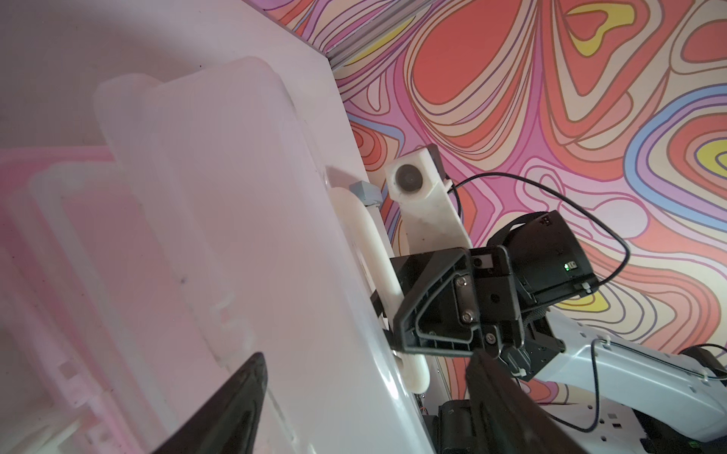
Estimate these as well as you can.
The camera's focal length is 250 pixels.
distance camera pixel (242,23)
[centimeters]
39.2 centimeters
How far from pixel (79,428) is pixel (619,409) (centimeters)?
54.0 centimeters
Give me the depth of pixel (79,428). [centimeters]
15.4 centimeters
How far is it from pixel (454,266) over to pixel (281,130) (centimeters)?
12.9 centimeters
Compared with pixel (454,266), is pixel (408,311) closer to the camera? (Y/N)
Y
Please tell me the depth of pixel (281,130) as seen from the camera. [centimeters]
10.5 centimeters
